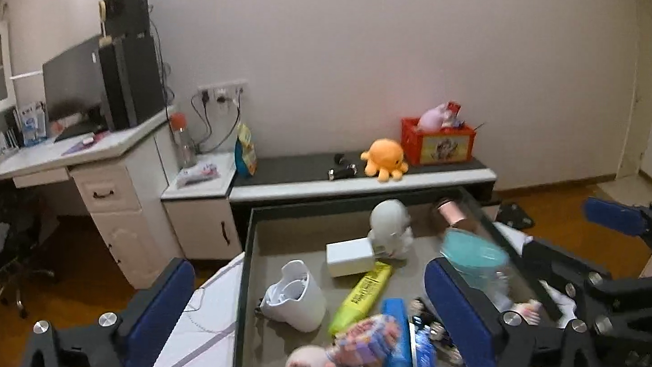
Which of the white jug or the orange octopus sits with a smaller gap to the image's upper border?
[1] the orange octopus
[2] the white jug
1
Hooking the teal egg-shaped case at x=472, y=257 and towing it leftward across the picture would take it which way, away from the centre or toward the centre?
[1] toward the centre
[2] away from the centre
1
